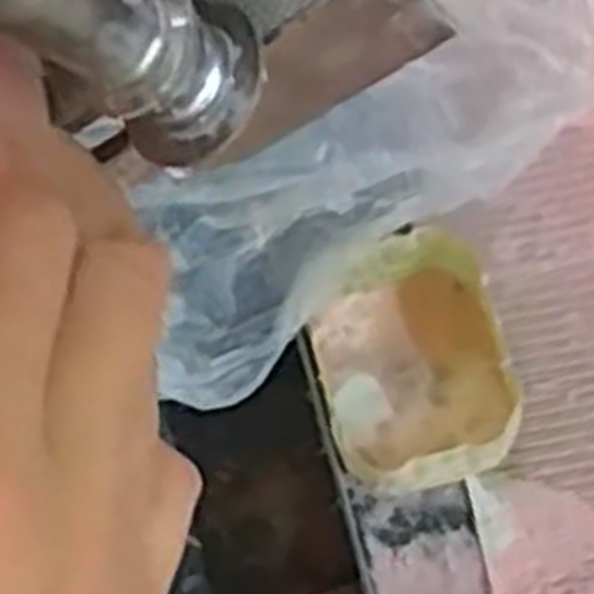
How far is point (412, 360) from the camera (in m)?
0.474
